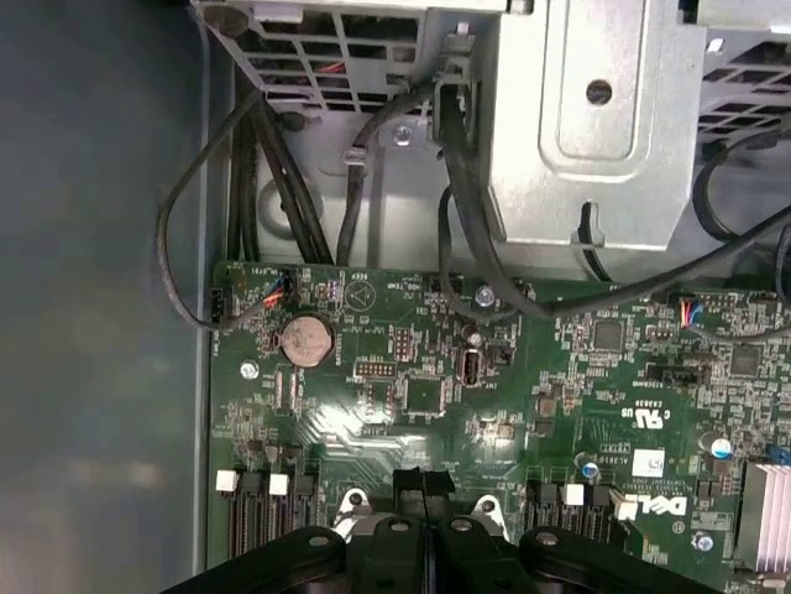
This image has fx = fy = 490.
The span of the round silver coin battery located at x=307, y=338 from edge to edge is 0.02 meters.
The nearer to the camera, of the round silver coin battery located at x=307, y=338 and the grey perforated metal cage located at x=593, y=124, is the grey perforated metal cage.
